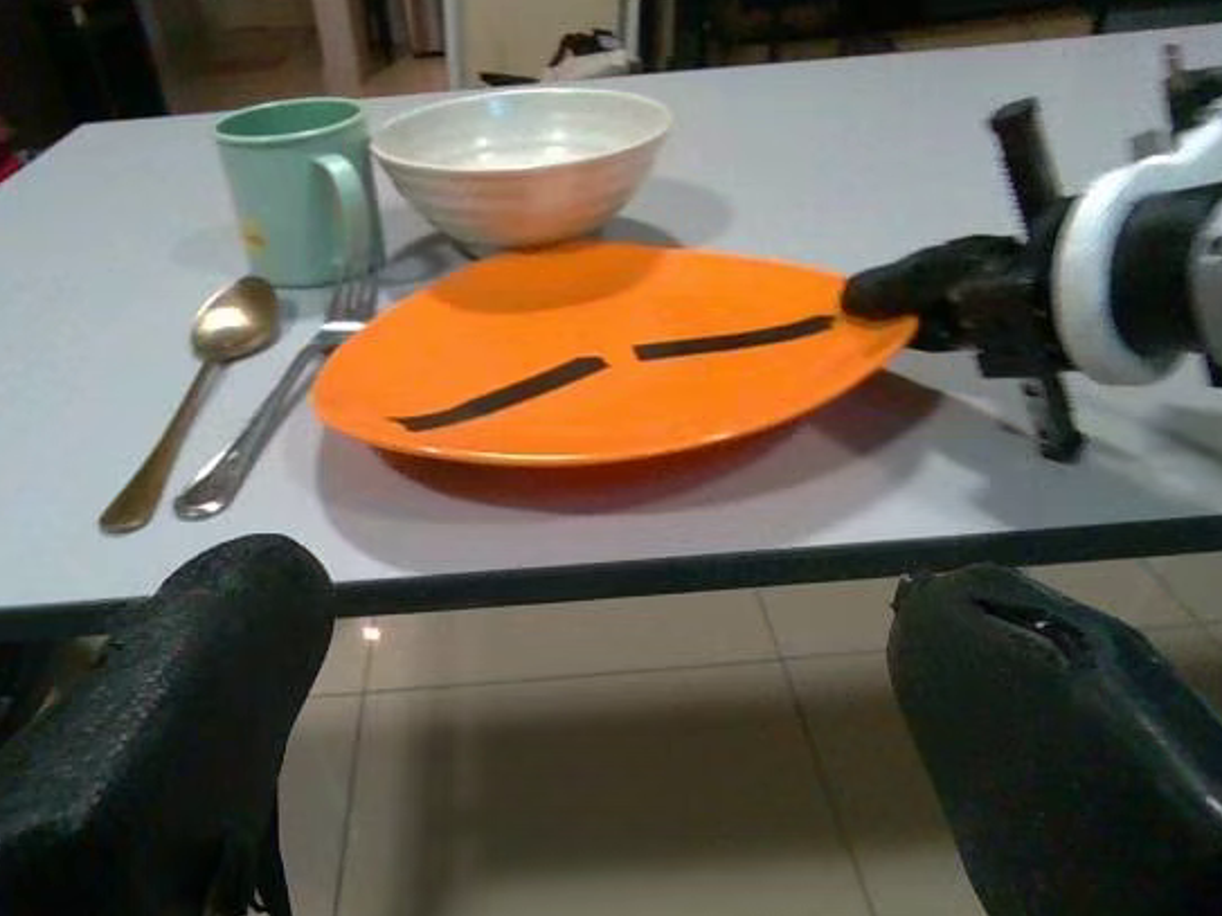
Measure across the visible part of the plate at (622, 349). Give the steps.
Actual span ≈ 22.4 cm
Edge pixels: (318, 380), (912, 321)
Apparent span = √((912 - 318)² + (380 - 321)²) = 597 px
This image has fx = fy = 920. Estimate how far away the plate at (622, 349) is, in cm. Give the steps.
Distance = focal length · actual span / apparent span = 920 · 22.4 / 597 = 34.5 cm
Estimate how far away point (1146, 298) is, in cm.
24.7
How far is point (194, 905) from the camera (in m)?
0.07
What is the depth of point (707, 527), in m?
0.30
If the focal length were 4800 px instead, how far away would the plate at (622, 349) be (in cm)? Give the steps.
Distance = focal length · actual span / apparent span = 4800 · 22.4 / 597 = 180.1 cm
